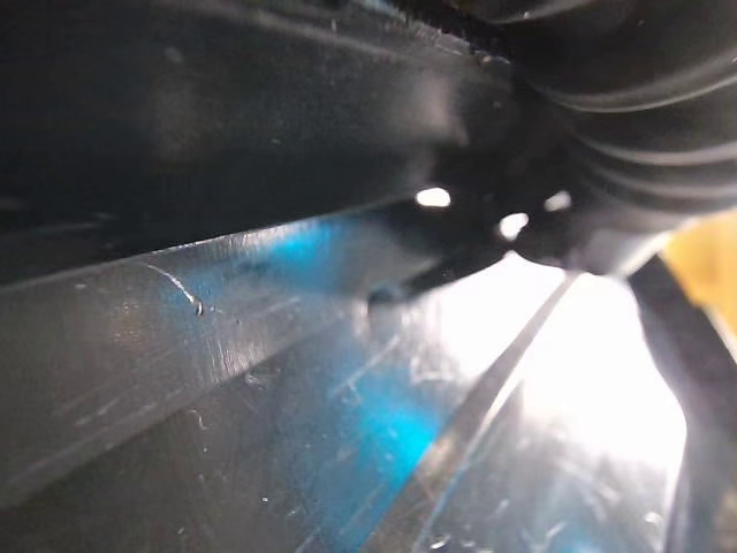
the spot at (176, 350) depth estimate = 6 centimeters.
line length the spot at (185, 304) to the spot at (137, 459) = 3 centimeters.
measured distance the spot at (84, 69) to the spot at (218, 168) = 2 centimeters.
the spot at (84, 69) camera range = 4 centimeters.
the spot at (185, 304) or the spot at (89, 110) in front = The spot at (89, 110).
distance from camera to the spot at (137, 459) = 5 centimeters.
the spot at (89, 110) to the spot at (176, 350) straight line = 4 centimeters.
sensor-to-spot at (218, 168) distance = 6 centimeters.
